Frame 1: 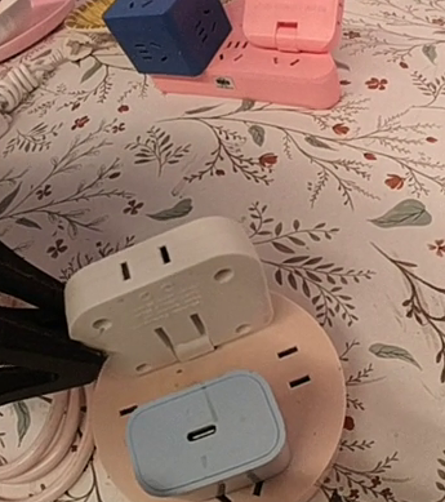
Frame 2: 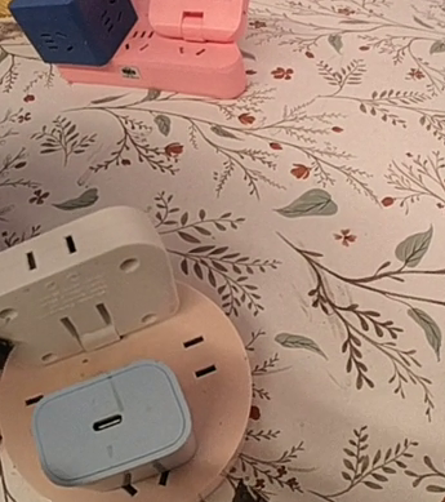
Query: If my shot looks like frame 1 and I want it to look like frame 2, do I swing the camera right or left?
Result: right
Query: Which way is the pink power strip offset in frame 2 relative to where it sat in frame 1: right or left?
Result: left
